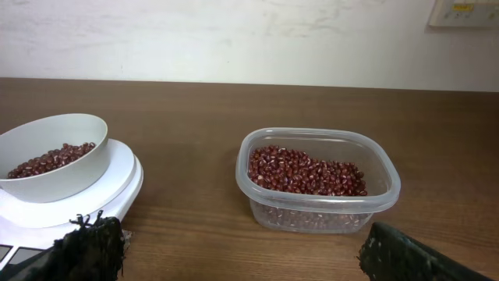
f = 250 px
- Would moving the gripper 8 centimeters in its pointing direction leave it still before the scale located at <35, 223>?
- yes
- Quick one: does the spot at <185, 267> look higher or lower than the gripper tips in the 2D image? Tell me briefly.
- In the 2D image, the spot at <185, 267> appears lower than the gripper tips.
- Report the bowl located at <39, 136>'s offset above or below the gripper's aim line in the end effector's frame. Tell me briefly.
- It's 5.3 centimeters down.
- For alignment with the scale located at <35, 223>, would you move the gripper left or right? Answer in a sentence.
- To line up with the scale located at <35, 223>, the gripper must shift left.
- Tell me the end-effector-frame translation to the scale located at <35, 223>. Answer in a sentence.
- Move 21.3 centimeters to the left, 10.9 centimeters down and 12.0 centimeters forward.
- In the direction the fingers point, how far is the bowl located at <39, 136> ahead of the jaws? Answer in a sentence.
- The forward distance from the fingertips along the approach axis to the bowl located at <39, 136> is 20.8 centimeters.
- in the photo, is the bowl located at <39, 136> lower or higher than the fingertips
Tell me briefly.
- The bowl located at <39, 136> is higher in the photo.
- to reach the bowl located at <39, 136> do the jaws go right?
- no
